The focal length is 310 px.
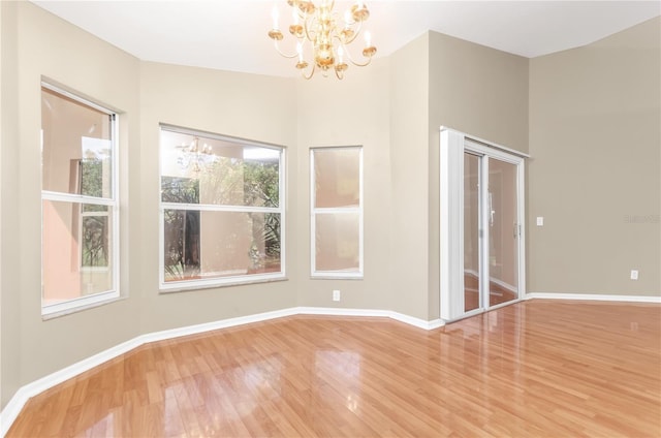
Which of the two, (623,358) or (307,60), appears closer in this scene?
(623,358)

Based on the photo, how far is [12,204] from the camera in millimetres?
2018

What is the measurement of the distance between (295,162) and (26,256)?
264cm

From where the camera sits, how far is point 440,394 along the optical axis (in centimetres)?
202

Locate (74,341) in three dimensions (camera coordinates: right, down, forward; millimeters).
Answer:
(-2043, 978, 2439)

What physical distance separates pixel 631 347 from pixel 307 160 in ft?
12.2

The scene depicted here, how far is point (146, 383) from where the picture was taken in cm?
223

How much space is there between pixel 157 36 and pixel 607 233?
5972 millimetres

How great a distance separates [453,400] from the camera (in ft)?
6.37

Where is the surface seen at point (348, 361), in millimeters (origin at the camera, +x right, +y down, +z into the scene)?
(150, 1176, 2527)

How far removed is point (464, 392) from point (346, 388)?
2.58 feet

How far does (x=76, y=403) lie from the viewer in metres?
2.01

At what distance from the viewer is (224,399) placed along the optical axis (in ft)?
6.56

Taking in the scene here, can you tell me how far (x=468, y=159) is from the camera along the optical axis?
377 cm

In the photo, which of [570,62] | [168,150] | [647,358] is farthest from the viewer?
[570,62]

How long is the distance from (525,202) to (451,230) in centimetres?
200

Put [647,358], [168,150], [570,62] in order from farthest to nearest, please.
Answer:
1. [570,62]
2. [168,150]
3. [647,358]

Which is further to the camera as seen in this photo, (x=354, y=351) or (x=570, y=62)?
(x=570, y=62)

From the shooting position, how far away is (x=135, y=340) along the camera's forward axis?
2.96m

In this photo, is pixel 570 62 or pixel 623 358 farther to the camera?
pixel 570 62

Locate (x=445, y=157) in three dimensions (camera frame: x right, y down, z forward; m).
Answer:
(1.27, -0.68, 3.37)

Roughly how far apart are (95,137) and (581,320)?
5.44 meters

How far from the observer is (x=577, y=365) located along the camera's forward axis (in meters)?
2.41
